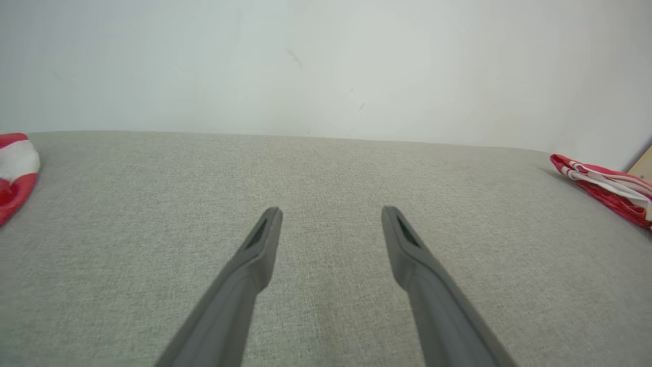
Determine whether pixel (148, 204) is positioned at a distance of less than 500 mm from the camera. Answer yes or no. Answer: yes
What is the distance between the camera and pixel (70, 160) (mm)? Tell me briefly. Answer: The camera is 247 mm from pixel (70, 160).
How far is pixel (441, 310) from me, looking through this camera (mm)? Tell me briefly. Answer: Roughly 60 mm from the viewpoint.
Is pixel (274, 326) nearer to the point the photo was taken from than pixel (329, 122)? Answer yes or no. Answer: yes
At what distance from the camera does pixel (114, 273) appear (mm)? Tell me briefly. Answer: 151 mm from the camera.
Estimate the true distance between pixel (274, 326) and pixel (70, 160). In mm, please. Tell me briefly. Answer: About 273 mm.
Can you estimate how far pixel (364, 262) is from pixel (441, 310) (mm)? Tell me briefly. Answer: Close to 127 mm.
I'd like the distance from the camera to pixel (364, 262). In mm, please. Tell me briefly. Answer: It's 183 mm away.
